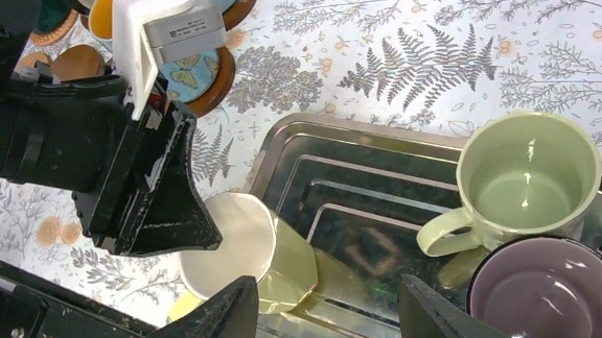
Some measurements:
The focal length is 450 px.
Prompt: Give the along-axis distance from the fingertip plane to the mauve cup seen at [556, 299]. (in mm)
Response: 95mm.

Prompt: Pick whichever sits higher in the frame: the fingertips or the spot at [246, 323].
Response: The fingertips are higher in the frame.

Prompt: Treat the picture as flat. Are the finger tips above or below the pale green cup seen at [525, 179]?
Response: The finger tips appear below the pale green cup seen at [525, 179] in the picture.

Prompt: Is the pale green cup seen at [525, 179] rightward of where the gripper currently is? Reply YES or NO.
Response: YES

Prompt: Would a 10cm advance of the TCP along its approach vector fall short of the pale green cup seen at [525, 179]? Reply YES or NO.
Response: YES

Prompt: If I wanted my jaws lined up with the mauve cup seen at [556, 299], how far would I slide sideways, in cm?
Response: Around 17.1cm right.

